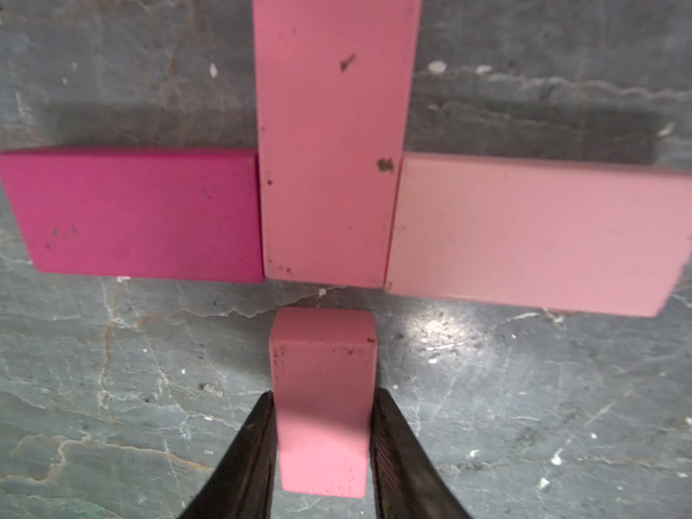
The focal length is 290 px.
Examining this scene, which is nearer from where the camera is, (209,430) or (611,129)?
(611,129)

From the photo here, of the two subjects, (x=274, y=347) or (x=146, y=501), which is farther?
(x=146, y=501)

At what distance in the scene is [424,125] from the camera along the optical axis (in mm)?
69

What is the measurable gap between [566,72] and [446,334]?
67 millimetres

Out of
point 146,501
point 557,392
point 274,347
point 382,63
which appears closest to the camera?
point 382,63

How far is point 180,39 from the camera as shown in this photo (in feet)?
0.202

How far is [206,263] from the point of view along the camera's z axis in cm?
6.8

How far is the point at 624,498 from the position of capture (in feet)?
0.389

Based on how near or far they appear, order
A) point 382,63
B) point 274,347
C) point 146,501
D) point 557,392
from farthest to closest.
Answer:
1. point 146,501
2. point 557,392
3. point 274,347
4. point 382,63

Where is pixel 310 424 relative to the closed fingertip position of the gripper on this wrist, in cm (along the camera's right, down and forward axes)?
(-0.3, -0.1, -1.0)

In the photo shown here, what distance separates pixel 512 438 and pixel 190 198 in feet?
0.413

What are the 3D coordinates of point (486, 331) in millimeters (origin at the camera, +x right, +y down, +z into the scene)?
(42, 20, 91)

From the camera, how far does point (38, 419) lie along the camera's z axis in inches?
4.47

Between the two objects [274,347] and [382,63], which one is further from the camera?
[274,347]

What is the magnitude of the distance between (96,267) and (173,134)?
0.038 metres

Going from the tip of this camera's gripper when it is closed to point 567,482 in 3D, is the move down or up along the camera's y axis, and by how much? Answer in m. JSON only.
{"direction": "down", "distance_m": 0.030}

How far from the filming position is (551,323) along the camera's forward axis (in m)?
0.090

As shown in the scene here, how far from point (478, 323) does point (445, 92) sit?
60 millimetres

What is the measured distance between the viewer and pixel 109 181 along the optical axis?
60 millimetres

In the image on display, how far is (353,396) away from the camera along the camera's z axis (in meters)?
0.083

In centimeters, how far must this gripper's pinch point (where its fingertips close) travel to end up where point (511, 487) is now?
8.1

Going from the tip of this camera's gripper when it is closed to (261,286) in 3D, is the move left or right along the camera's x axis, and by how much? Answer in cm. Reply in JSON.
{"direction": "left", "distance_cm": 1.8}

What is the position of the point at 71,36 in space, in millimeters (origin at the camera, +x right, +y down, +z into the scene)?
(-65, -49, 61)

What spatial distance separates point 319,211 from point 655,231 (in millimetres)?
68

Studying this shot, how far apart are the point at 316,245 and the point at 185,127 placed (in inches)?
1.74

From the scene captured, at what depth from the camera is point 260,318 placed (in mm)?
91

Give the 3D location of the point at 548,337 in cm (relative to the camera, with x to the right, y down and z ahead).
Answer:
(5.9, 2.1, 9.2)
